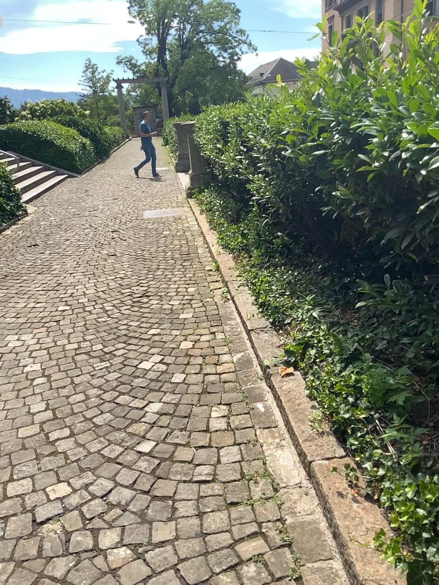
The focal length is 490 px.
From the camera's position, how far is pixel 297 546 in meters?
1.63

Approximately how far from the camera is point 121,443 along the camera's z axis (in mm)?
2250

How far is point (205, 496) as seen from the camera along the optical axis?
190 cm

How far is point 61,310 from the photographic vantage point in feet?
12.8

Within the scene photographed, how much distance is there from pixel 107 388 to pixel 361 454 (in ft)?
4.83

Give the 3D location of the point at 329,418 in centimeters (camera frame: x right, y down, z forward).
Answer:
(48, 58, 213)

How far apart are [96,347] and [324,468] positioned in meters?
1.85

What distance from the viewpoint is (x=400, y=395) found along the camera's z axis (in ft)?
6.62

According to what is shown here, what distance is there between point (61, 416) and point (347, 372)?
1.45 m

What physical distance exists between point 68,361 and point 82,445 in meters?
0.90

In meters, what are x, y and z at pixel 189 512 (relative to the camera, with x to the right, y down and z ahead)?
(-0.11, 0.85, 1.83)

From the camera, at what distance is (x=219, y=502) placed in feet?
6.10

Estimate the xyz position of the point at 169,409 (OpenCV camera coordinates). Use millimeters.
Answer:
(-254, 633, 2500)

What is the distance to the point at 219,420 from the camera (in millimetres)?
2363

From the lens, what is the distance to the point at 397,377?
2084 mm

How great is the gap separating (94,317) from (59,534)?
2103 millimetres

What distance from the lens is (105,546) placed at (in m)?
1.70

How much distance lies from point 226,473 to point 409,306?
1037mm
